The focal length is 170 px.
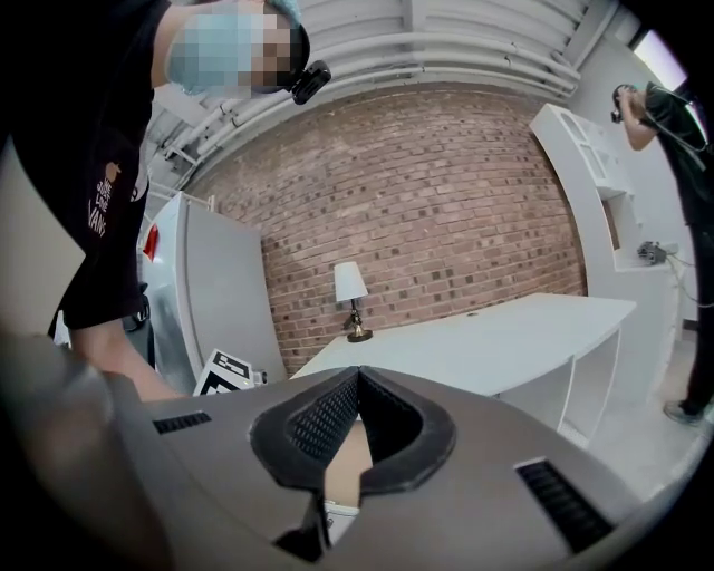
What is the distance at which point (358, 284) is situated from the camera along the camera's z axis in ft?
2.620

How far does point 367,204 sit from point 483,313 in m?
0.873

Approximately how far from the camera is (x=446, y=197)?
0.851 metres

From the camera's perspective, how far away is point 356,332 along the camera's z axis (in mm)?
818

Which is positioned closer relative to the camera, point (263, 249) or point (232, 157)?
point (263, 249)

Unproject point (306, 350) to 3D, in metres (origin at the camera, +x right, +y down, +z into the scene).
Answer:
(-0.330, 0.450, 1.006)

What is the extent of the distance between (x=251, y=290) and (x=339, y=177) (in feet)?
2.873

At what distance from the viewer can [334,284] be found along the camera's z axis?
0.972m

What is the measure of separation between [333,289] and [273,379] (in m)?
0.649

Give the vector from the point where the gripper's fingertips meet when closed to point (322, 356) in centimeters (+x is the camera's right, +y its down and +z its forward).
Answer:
(-14.4, 27.7, 57.9)

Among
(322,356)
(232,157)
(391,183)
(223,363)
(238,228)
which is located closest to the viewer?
(223,363)

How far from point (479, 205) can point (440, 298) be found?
0.607 meters

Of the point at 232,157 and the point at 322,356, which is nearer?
the point at 322,356

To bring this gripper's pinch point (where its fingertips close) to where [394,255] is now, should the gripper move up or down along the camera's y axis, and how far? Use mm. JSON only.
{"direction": "up", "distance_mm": 193}

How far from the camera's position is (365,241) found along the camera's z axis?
3.081 feet

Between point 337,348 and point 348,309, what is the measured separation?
256mm

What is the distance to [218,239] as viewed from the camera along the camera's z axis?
26.30 inches

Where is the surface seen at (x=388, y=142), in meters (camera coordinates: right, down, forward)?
(0.209, -0.928, 0.916)

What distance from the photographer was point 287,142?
106.7cm

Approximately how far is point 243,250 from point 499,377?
3.880ft

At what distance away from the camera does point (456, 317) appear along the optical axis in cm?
79.9

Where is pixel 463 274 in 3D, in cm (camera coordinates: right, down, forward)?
(58.8, -3.4, 83.5)

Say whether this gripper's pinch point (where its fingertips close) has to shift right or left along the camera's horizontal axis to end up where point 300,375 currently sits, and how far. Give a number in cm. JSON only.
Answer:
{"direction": "left", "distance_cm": 19.1}

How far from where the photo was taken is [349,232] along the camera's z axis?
3.141 ft

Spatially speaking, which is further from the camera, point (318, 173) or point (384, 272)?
point (318, 173)

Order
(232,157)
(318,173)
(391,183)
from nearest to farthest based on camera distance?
1. (391,183)
2. (318,173)
3. (232,157)

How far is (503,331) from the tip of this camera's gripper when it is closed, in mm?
650
